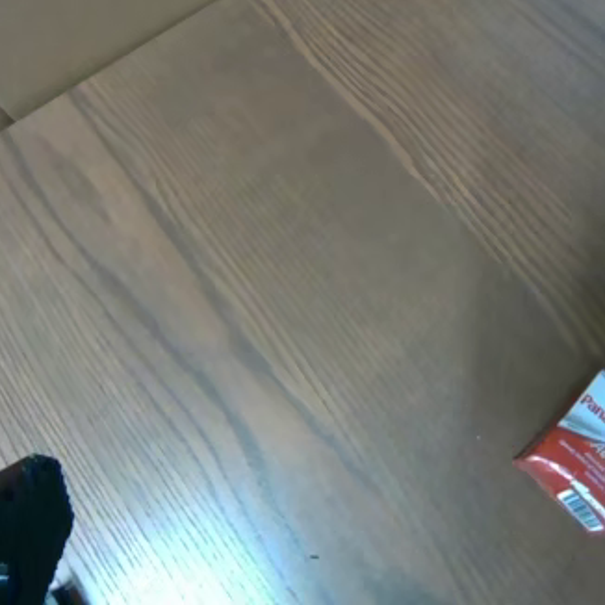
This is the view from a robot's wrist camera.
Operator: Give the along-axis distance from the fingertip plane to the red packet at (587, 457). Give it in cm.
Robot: around 23 cm
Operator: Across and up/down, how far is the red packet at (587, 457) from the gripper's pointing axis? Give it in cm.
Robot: right 16 cm, down 21 cm
